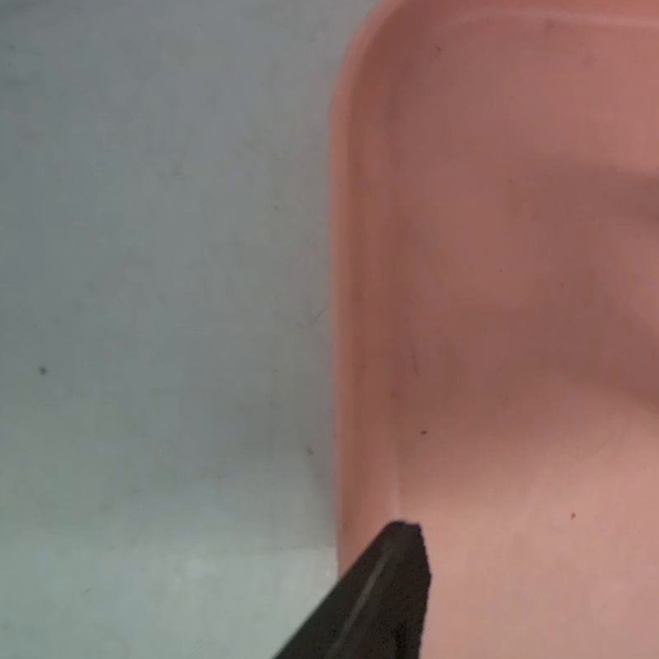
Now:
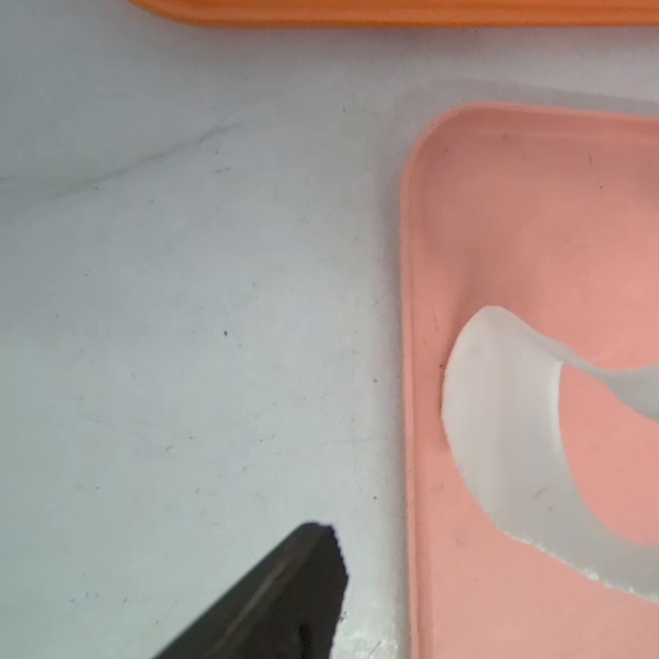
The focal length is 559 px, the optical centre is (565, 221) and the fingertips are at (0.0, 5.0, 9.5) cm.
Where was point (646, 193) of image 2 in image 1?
out of view
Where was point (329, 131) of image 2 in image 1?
[217, 5]
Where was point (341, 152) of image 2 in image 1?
[239, 47]
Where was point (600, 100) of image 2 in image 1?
out of view
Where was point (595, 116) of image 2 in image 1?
out of view
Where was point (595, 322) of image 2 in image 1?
out of view
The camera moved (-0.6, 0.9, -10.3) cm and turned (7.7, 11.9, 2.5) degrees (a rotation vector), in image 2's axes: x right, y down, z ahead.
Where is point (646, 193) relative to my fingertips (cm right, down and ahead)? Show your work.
In image 1: out of view, so can't triangulate
Estimated depth ≈ 25.8 cm
Right of the camera = (x - centre x) · depth / focal length = (646 - 565) · 25.8 / 559 = 3.7 cm
Down from the camera = (y - centre y) · depth / focal length = (193 - 221) · 25.8 / 559 = -1.3 cm
Offset = (right, down, depth) - fingertips = (3.7, -1.3, 25.8) - (0.0, 5.0, 9.5) = (3.7, -6.3, 16.3) cm
Between the fingers? no
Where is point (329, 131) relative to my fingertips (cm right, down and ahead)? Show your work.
In image 1: (217, 5)
Lens distortion: small
Corrected for the turn = (217, 5) rotated by (-7.7, -11.9, -2.5) degrees = (41, 78)
Disparity in x = 41 - 329 = -288 px
Pixels from centre = 41 - 565 = -524 px
Depth = (focal length · move right - pixels from centre · move ahead) / disparity = (559 · (-0.6) - (-524) · (-10.3)) / (-288) = (-335.4 - 5397.2) / (-288) = -5732.6 / (-288) = 19.9 cm
Right of the camera ≈ -8.5 cm
Down from the camera ≈ -3.0 cm
Offset = (right, down, depth) - fingertips = (-8.5, -3.0, 19.9) - (0.0, 5.0, 9.5) = (-8.5, -8.0, 10.4) cm
Between the fingers? no
